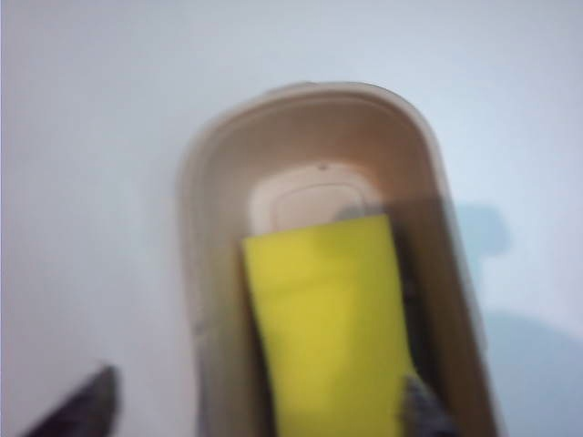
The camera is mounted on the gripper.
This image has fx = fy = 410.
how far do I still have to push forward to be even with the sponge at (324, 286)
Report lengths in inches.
approximately 3.0 inches
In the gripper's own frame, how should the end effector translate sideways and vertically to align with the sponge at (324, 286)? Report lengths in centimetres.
2.0 centimetres right, 3.9 centimetres down
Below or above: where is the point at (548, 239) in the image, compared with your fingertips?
above
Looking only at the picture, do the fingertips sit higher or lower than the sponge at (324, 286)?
lower
